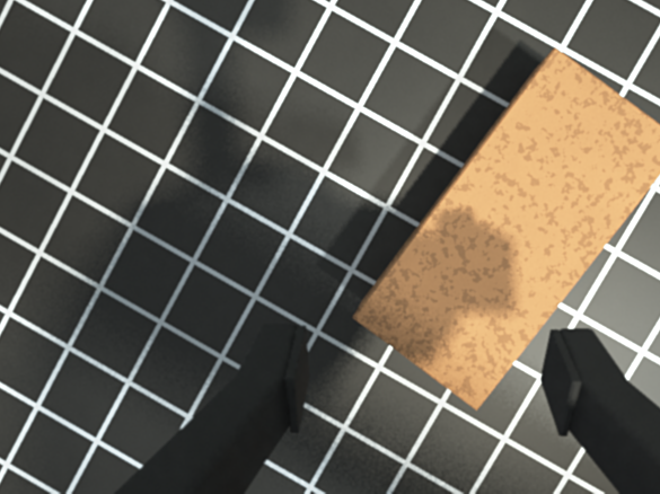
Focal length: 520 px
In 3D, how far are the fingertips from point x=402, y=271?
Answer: Approx. 8.3 centimeters
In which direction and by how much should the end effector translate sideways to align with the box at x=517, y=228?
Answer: Right 4.0 centimeters
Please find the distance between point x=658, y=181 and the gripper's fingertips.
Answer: Approx. 16.4 centimeters
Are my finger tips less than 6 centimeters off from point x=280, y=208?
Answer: No
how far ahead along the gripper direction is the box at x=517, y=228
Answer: Approx. 8.3 centimeters
